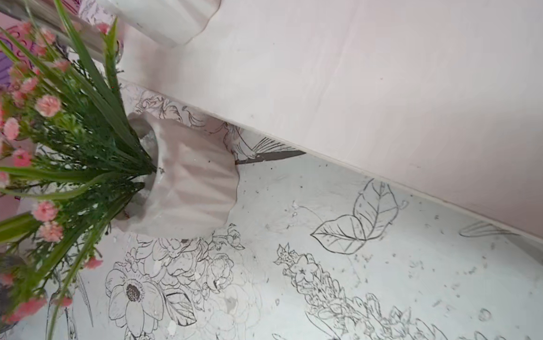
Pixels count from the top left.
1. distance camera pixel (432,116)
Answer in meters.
Its depth is about 0.149 meters.
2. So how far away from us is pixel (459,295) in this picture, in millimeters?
181 millimeters, roughly.
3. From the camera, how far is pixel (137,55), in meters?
It's roughly 0.294 meters from the lens.
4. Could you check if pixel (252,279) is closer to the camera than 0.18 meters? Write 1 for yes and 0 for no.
0
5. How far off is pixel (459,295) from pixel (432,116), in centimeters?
I'd say 10.3 centimeters.
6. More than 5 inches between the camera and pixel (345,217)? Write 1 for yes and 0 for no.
1
